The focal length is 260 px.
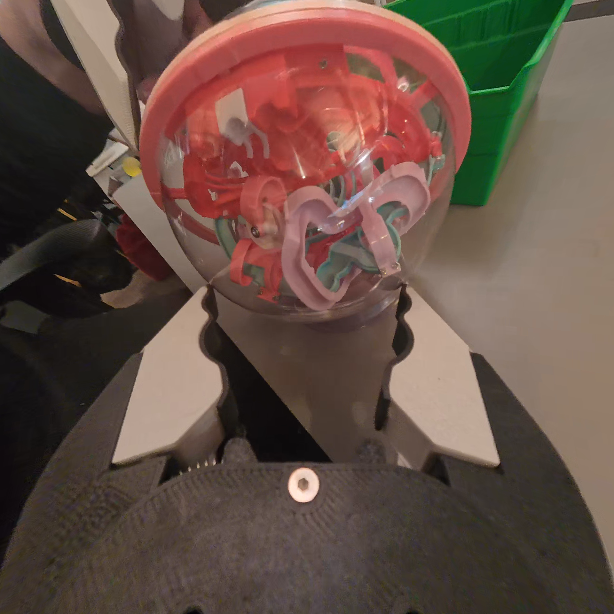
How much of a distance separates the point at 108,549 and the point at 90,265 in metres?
1.16

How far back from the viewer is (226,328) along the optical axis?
25.7cm

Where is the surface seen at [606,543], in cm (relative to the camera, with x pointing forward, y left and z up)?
(11.0, -12.8, -10.1)

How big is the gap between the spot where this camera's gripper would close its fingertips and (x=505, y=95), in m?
0.16

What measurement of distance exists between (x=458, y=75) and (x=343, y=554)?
5.21 inches

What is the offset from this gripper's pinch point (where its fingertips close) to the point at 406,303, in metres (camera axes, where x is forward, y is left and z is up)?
(-0.037, -0.044, -0.013)

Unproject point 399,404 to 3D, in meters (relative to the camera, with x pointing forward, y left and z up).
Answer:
(0.069, -0.025, -0.026)

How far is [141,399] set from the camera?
6.9 centimetres

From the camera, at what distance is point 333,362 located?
0.650 feet

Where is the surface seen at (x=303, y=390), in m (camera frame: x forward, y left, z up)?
(0.195, 0.003, -0.063)

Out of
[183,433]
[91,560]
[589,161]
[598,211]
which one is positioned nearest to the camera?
[91,560]

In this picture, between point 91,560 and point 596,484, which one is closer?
point 91,560

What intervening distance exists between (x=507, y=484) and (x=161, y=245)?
18.05 inches

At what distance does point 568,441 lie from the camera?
0.13 metres

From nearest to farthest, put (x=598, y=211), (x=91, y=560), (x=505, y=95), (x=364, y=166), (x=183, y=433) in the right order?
(x=91, y=560) → (x=183, y=433) → (x=364, y=166) → (x=505, y=95) → (x=598, y=211)

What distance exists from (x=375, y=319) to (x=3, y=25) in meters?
0.34

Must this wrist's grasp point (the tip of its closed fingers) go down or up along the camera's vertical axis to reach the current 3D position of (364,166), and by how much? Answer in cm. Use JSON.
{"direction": "up", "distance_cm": 3.1}

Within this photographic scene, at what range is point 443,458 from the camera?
0.06 meters

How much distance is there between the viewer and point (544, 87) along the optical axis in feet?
0.92

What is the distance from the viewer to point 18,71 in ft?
0.64

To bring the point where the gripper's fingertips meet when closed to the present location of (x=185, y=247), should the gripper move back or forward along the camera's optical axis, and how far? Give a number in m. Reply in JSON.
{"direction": "back", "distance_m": 0.035}

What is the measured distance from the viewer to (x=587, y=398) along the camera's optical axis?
0.14 metres

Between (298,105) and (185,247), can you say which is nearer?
(298,105)

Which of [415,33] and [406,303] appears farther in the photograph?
[406,303]

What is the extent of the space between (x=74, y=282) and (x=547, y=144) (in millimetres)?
1224

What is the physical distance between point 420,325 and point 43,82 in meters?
0.33

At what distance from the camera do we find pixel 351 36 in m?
0.07
